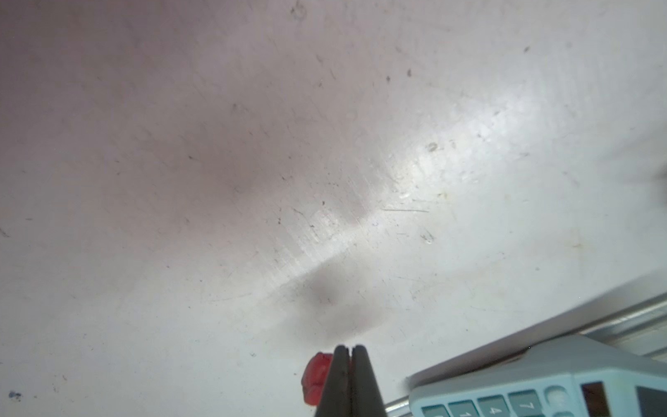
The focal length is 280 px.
Input: How far off is the point at (213, 318) from whoever took this picture (inches)? Roughly is fine.
Output: 6 in.
Input: How far off is the point at (301, 372) from whoever took this picture (inches)? Roughly is fine.
Output: 7 in.
Input: How far off is the point at (134, 30) from whoever took this picture (inches)? Roughly is fine.
Output: 4 in.
